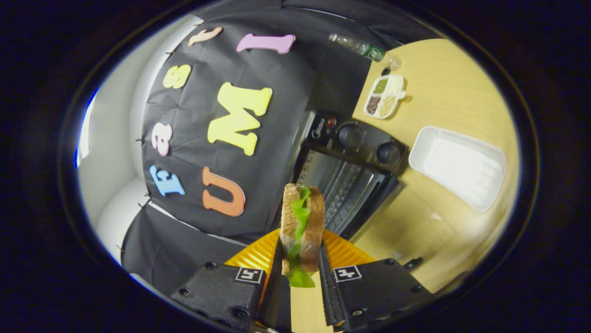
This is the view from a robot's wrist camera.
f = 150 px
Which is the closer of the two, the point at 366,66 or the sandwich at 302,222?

The sandwich at 302,222

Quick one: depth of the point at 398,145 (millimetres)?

About 198 mm

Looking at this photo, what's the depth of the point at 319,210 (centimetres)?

About 11.5 cm

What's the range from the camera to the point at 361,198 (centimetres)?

About 28.1 cm

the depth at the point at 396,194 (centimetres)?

About 22.2 cm

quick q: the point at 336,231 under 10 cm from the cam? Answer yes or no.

No

